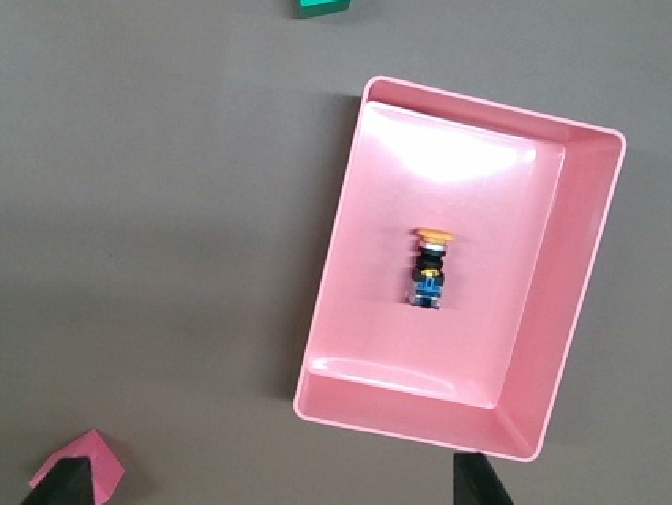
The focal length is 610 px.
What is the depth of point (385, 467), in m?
0.687
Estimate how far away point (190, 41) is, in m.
0.614
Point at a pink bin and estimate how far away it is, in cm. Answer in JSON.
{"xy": [462, 373], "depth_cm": 67.2}
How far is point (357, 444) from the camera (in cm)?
68.2
